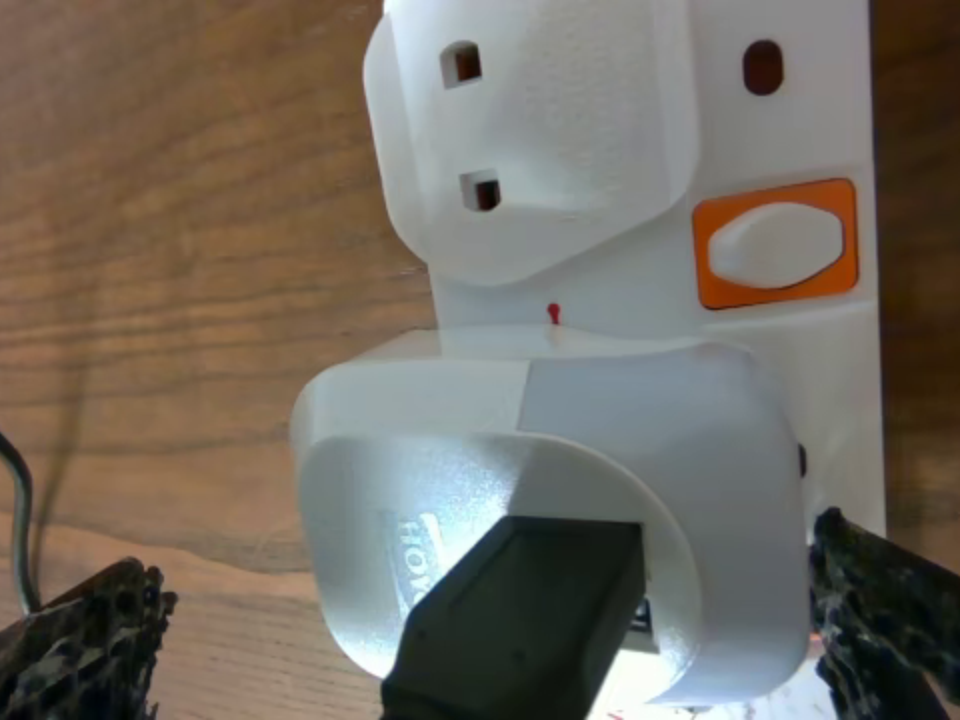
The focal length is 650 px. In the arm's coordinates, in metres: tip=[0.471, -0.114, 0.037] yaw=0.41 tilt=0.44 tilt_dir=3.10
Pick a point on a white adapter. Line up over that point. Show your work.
White adapter: at (625, 139)
Spot straight below the gripper: (454, 595)
Offset right in the picture ≈ 0.018 m
Offset up in the picture ≈ 0.064 m
Picture right, in the arm's axes = (cos(yaw), sin(yaw)) = (cos(0.41), sin(0.41)) = (0.917, 0.399)
Picture up, in the arm's axes = (-sin(yaw), cos(yaw)) = (-0.399, 0.917)
Move = offset right * picture right + offset up * picture up = 0.018 * (0.917, 0.399) + 0.064 * (-0.399, 0.917) = (-0.009, 0.066) m
New position = tip + move = (0.471, -0.114) + (-0.009, 0.066) = (0.462, -0.048) m
Distance to move = sqrt((-0.009)^2 + 0.066^2) = 0.067 m
Already lined up (within 0.02 m)? 0.067 >= 0.02, so no
